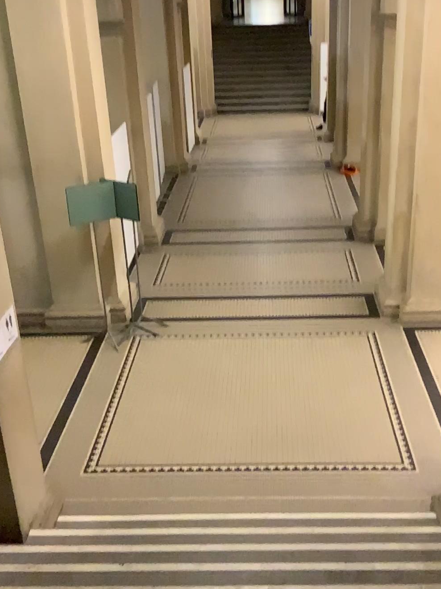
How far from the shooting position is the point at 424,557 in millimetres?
4171

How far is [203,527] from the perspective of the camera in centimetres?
487

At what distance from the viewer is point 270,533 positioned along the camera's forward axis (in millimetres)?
4704

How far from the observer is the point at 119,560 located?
168 inches

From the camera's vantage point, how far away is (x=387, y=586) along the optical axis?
3702mm
